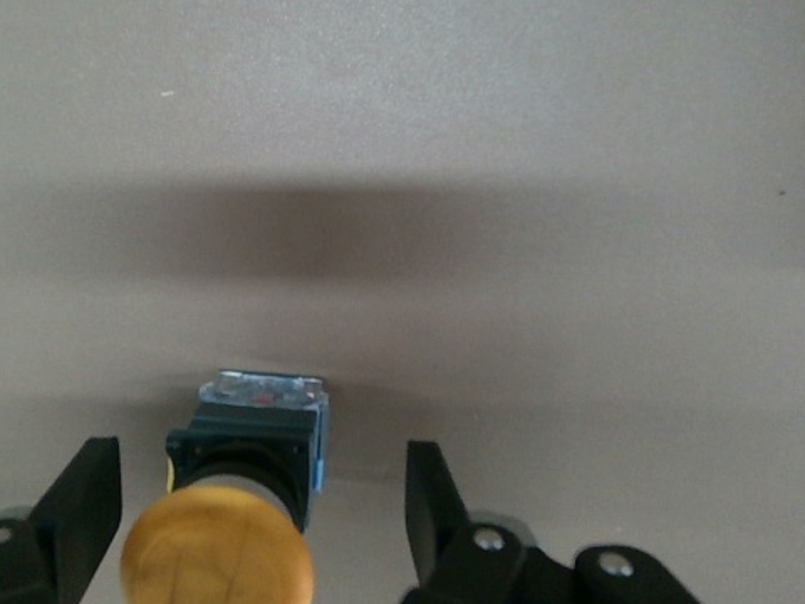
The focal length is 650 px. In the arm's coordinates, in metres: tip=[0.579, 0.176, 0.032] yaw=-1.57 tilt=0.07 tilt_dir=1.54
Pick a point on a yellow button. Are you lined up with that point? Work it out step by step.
Yellow button: pixel (218, 561)
Spot straight below the gripper: (268, 470)
Offset right in the image ≈ -0.005 m
Offset up in the image ≈ 0.001 m
Image right, in the arm's axes = (cos(yaw), sin(yaw)) = (cos(-1.57), sin(-1.57)) = (0.001, -1.000)
Image up, in the arm's axes = (-sin(yaw), cos(yaw)) = (1.000, 0.001)
Move = offset right × image right + offset up × image up = -0.005 × (0.001, -1.000) + 0.001 × (1.000, 0.001) = (0.001, 0.005) m
Goal = tip + move = (0.579, 0.176) + (0.001, 0.005) = (0.580, 0.181) m
Distance to move = √(0.001² + 0.005²) = 0.005 m
Lined up (within 0.02 m)? 0.005 < 0.02, so yes
